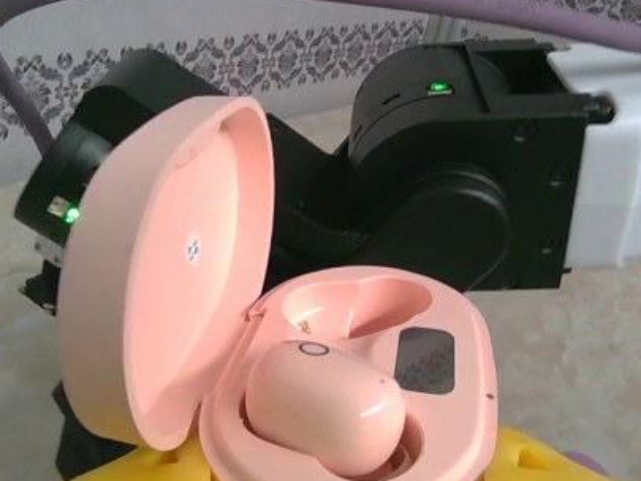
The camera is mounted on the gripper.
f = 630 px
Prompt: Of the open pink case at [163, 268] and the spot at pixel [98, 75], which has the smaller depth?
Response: The open pink case at [163, 268], it seems.

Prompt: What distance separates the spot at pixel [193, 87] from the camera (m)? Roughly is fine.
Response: The camera is 0.20 m from the spot at pixel [193, 87].

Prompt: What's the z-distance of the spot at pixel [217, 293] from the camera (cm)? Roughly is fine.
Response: Depth: 11 cm.

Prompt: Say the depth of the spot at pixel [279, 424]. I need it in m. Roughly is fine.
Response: I'd estimate 0.08 m.

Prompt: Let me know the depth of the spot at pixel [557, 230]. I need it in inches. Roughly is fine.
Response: The spot at pixel [557, 230] sits about 7 in away.

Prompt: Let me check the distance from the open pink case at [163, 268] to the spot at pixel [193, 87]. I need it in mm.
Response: The distance is about 129 mm.

